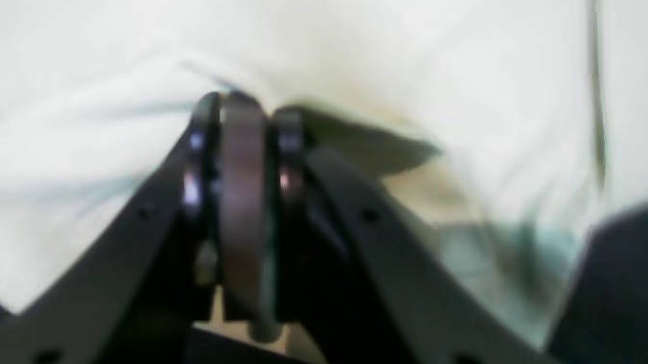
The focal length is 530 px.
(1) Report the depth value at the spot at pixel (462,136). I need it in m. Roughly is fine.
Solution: Roughly 0.17 metres.
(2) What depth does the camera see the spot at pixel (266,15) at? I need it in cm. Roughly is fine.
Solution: Roughly 18 centimetres.
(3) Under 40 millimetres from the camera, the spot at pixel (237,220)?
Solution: No.
